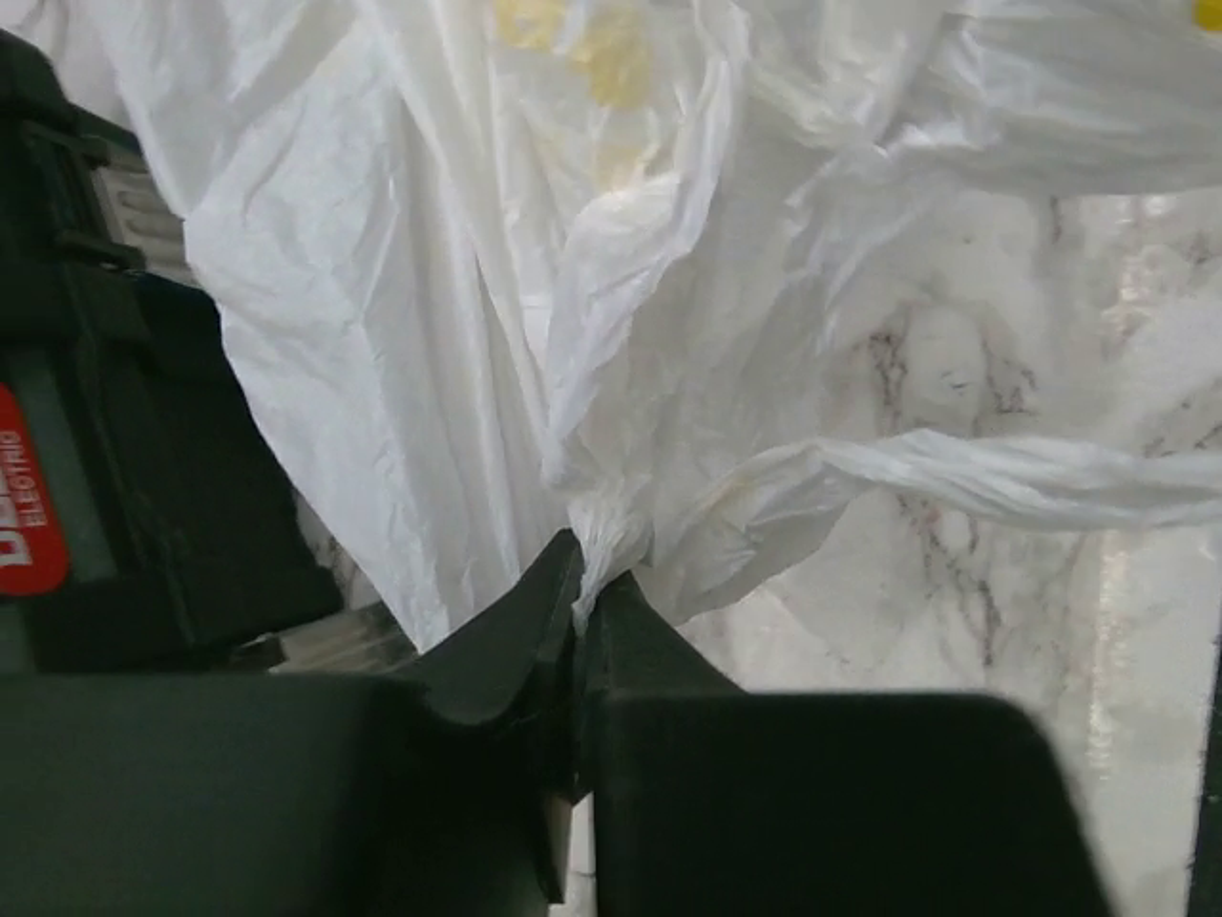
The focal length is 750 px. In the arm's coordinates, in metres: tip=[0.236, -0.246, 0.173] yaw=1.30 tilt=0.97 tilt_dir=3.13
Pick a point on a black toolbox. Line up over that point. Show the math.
Black toolbox: at (155, 553)
Spot straight below the gripper: (740, 532)
Error right in the picture ≈ -0.178 m
Error up in the picture ≈ -0.005 m
Picture right, in the arm's axes = (cos(yaw), sin(yaw)) = (cos(1.30), sin(1.30)) = (0.267, 0.964)
Picture up, in the arm's axes = (-sin(yaw), cos(yaw)) = (-0.964, 0.267)
Move = error right × picture right + error up × picture up = -0.178 × (0.267, 0.964) + (-0.005) × (-0.964, 0.267) = (-0.043, -0.173) m
Target = tip + move = (0.236, -0.246) + (-0.043, -0.173) = (0.193, -0.419) m
Length of the move = √((-0.043)² + (-0.173)²) = 0.178 m
Already lined up (within 0.02 m)? 0.178 ≥ 0.02, so no
